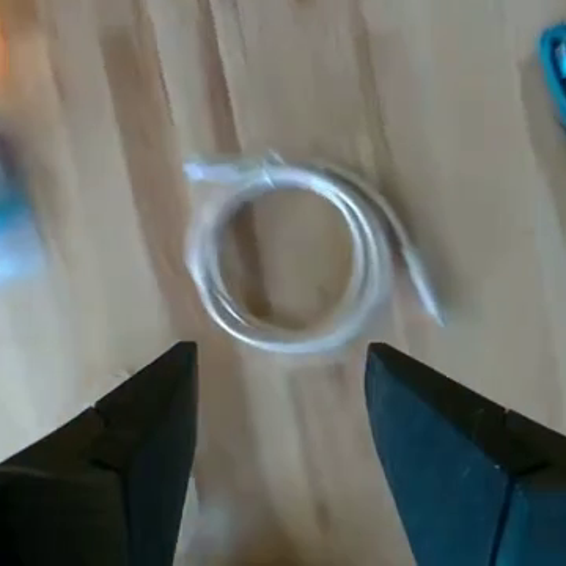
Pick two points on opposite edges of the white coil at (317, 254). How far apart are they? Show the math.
True size: about 15.9 cm
Endpoints: (187, 260), (415, 251)
Size in pixels = sqrt((415 - 187)^2 + (260 - 251)^2) = 228 px
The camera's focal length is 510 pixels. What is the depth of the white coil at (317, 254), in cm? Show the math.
Distance from the camera = focal length * true size / size in pixels = 510 * 15.9 / 228 = 35.6 cm
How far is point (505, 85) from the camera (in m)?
0.325
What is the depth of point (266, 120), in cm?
36.1
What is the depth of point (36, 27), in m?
0.394
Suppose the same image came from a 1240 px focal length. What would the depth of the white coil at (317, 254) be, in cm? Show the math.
Distance from the camera = focal length * true size / size in pixels = 1240 * 15.9 / 228 = 86.5 cm
